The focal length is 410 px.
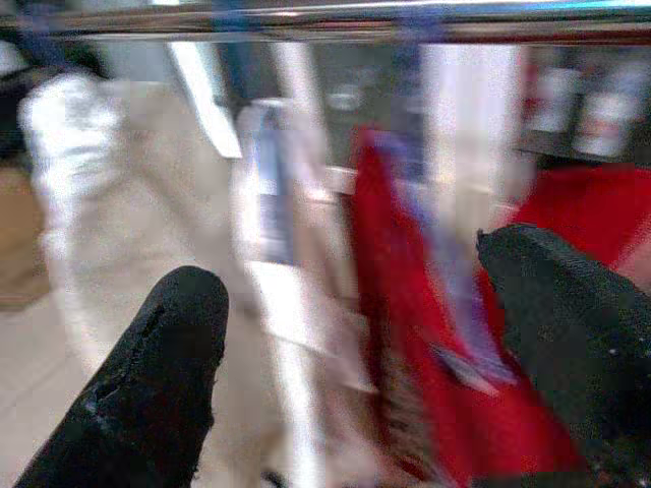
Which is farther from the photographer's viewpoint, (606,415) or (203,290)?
(203,290)

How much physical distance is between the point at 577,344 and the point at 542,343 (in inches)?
0.45

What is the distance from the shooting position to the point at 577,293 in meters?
0.071

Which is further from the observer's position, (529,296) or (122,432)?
(529,296)

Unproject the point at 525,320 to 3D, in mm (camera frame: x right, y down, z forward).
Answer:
(41, 17, 87)

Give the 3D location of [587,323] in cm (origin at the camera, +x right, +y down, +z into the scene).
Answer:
(4.2, 1.4, 6.8)

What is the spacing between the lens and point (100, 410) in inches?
2.37

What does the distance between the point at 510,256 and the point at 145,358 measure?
77mm

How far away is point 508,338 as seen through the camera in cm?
9.6

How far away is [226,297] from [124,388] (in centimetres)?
4.3

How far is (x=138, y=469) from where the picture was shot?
0.060 metres

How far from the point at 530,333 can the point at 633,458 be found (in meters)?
0.026

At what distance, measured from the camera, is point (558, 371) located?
76 mm

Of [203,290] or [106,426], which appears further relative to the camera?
[203,290]

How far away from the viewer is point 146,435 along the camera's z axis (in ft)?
0.205

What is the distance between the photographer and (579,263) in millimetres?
77

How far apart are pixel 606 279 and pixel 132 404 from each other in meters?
0.081

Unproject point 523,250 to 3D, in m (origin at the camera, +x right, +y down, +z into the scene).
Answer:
(0.041, 0.002, 0.088)

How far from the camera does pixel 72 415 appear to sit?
0.061m

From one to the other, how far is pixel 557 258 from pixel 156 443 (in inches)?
3.06

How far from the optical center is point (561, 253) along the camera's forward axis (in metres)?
0.081
